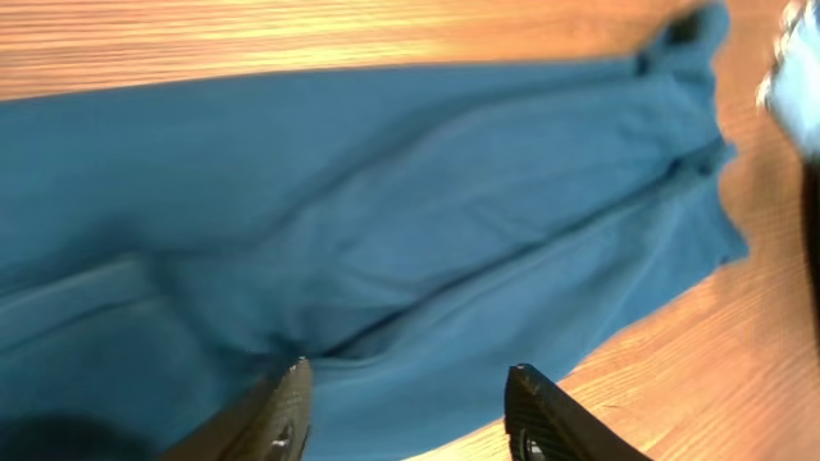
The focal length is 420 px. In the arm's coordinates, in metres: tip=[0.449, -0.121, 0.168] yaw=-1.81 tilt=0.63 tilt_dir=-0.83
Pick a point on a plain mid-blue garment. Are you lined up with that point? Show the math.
Plain mid-blue garment: pixel (417, 224)
Spot straight below the gripper: (301, 299)
Offset right in the picture: about 0.076 m
Offset up in the picture: about 0.050 m
Picture right, in the arm's axes = (cos(yaw), sin(yaw)) = (cos(-1.81), sin(-1.81)) = (-0.237, -0.972)
Picture up, in the arm's axes = (-sin(yaw), cos(yaw)) = (0.972, -0.237)
Move = offset right * picture right + offset up * picture up = 0.076 * (-0.237, -0.972) + 0.050 * (0.972, -0.237) = (0.031, -0.086) m
Goal = tip + move = (0.449, -0.121) + (0.031, -0.086) = (0.480, -0.207) m
Distance to move = sqrt(0.031^2 + (-0.086)^2) = 0.091 m
Lined up (within 0.02 m)? 0.091 >= 0.02, so no
